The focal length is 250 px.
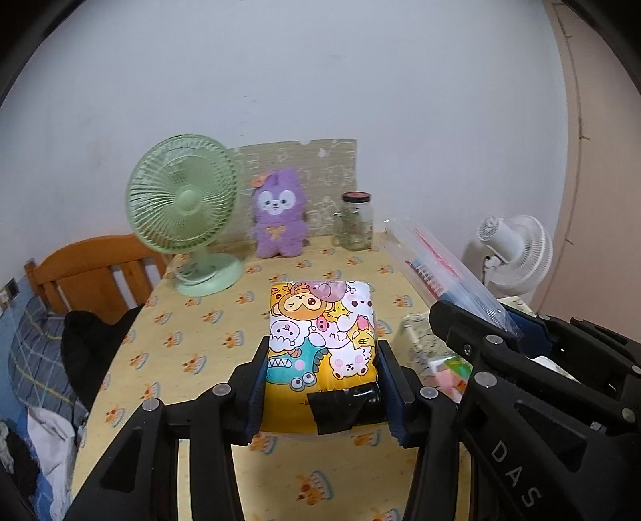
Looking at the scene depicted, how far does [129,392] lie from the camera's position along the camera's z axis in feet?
0.850

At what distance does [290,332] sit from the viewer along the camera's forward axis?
10.4cm

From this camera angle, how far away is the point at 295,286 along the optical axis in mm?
120

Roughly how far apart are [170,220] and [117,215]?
0.452 metres

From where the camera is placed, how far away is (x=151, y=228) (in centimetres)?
33.3

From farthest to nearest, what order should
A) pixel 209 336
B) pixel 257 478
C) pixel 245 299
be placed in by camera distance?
pixel 245 299
pixel 209 336
pixel 257 478

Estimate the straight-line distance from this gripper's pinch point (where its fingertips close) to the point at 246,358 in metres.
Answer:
0.249

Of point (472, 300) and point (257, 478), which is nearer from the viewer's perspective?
point (472, 300)

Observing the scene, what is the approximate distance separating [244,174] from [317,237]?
27.7 centimetres

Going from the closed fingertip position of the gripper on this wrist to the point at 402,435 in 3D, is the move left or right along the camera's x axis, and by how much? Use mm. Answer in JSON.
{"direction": "right", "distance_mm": 26}

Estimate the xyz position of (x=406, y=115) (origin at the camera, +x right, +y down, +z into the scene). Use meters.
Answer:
(0.233, -0.463, 0.554)

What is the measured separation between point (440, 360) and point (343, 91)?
2.119 ft

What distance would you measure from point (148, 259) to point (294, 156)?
1.798 feet

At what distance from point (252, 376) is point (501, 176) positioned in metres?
0.992

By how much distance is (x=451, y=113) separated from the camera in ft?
1.814

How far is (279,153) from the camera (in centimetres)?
57.5

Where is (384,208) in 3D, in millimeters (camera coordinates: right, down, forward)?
(180, -212, 696)

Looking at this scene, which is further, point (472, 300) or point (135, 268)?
point (135, 268)

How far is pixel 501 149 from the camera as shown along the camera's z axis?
24.32 inches

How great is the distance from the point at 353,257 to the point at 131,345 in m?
0.523

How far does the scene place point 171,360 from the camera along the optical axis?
0.324 meters

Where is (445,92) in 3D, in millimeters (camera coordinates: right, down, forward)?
(368, -566, 514)

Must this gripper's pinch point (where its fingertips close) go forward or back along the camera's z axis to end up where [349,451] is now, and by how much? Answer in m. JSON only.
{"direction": "forward", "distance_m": 0.088}

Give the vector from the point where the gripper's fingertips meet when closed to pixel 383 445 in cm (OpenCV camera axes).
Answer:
(6.6, 14.6, 8.9)

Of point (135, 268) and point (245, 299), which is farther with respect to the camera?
point (135, 268)

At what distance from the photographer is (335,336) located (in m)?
0.106

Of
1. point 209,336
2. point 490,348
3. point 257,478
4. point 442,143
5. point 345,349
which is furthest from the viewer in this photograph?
point 442,143
